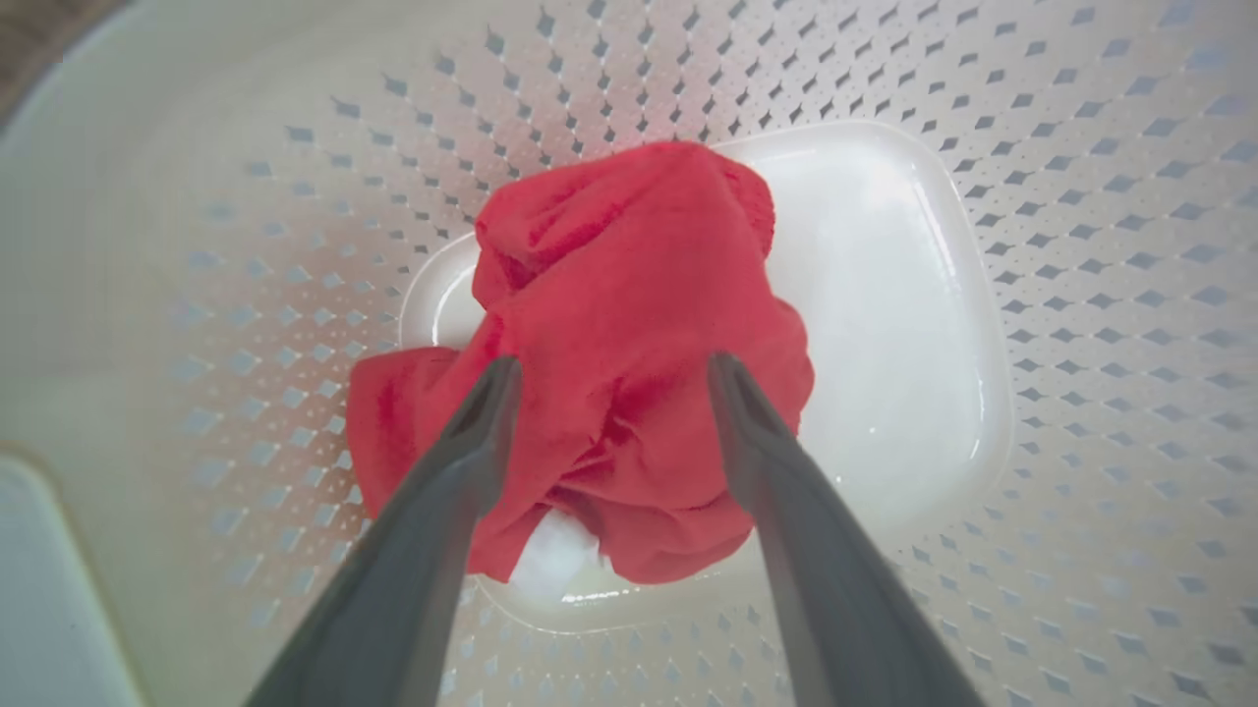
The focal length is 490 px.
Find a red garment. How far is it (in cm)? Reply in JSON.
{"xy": [626, 239], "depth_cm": 13.9}
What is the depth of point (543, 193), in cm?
15.8
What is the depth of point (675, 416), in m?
0.135
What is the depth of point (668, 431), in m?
0.136
